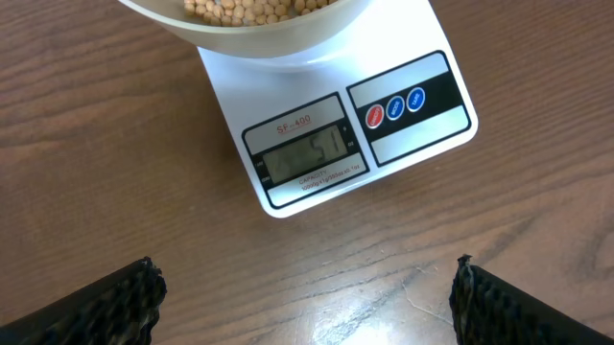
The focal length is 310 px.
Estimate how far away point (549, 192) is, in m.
0.210
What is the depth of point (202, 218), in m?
0.216
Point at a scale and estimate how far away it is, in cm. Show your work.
Pixel: (346, 109)
Opposite edges: (232, 136), (451, 51)
Size in the image = √((451 − 232)² + (136 − 51)²) = 235 px
True size ≈ 15.0 cm
Depth = focal length × true size / size in the image = 310 × 15.0 / 235 = 19.8 cm
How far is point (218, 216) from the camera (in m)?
0.216
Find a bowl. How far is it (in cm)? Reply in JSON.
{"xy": [275, 39], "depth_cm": 13.1}
